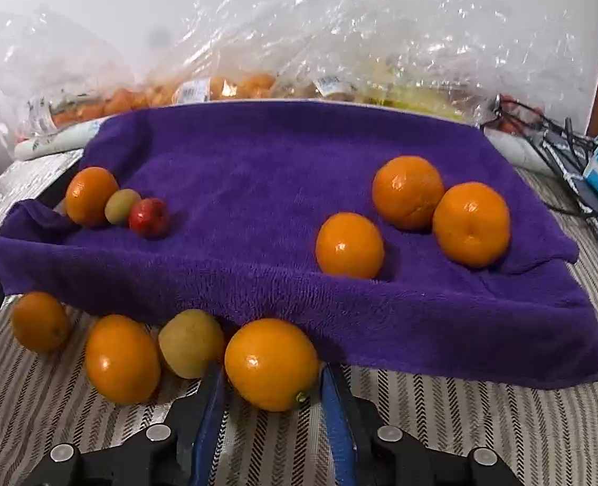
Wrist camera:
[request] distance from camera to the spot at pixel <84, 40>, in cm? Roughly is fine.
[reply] 27 cm
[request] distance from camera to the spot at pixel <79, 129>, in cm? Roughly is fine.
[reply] 32 cm
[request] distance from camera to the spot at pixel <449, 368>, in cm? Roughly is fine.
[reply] 12 cm
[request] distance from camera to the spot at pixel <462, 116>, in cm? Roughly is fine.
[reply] 25 cm
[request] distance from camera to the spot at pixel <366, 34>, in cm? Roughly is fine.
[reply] 31 cm
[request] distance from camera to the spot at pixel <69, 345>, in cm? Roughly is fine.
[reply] 13 cm
